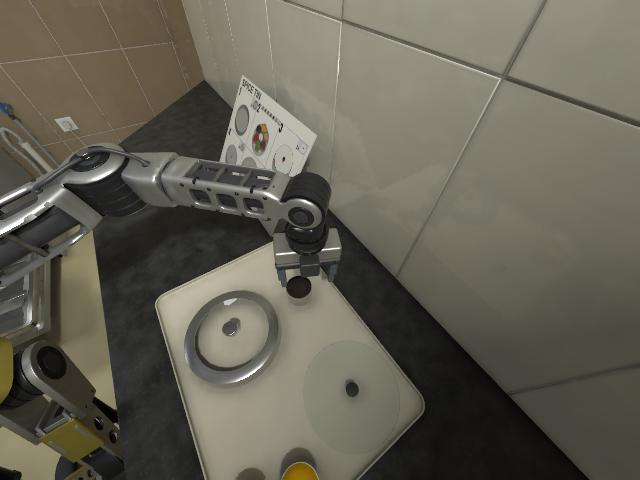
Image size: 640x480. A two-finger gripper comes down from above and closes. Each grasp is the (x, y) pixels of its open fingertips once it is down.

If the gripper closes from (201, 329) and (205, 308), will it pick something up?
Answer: No

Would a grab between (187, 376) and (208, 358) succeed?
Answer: Yes

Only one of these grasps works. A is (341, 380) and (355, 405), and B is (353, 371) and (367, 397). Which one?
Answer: A

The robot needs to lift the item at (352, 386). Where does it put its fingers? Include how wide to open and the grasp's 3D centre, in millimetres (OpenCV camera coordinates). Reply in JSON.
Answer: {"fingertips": [[343, 381], [359, 400]], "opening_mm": 43, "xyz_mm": [60, 287, 470]}

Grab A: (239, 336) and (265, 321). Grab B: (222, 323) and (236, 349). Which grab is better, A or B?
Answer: B

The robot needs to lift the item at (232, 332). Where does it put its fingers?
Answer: [[223, 341], [243, 324]]

